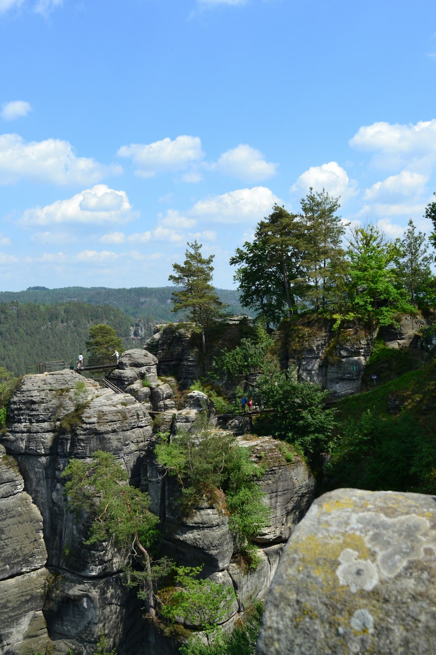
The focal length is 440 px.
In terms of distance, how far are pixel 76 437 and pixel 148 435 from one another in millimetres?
4671

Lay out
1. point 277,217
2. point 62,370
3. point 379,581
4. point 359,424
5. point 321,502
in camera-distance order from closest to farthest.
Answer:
point 379,581, point 321,502, point 359,424, point 62,370, point 277,217

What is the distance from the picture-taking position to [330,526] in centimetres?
445

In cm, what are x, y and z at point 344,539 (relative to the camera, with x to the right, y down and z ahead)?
(122, 205, 429)

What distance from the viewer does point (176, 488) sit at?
24594 mm

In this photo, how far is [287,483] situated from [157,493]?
784cm

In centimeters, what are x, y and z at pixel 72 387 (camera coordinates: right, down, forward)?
(-983, 402, 2988)

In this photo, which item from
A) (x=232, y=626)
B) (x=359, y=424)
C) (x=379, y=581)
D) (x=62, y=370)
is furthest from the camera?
(x=62, y=370)

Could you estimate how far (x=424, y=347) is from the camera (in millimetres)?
31703

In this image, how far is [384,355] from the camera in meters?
32.8

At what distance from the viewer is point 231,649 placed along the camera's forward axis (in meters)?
15.0

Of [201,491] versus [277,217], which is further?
[277,217]

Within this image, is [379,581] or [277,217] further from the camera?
[277,217]

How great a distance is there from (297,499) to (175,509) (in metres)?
6.97

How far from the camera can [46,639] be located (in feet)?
86.7

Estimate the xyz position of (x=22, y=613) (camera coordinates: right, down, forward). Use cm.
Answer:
(-1169, 1703, 2638)

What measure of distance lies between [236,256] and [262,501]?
24.1m

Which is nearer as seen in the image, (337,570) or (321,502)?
(337,570)

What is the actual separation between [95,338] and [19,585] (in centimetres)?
4204

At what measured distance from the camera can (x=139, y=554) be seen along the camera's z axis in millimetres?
25031

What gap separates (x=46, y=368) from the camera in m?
33.8

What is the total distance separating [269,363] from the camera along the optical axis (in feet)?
111

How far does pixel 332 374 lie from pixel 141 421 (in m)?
15.0
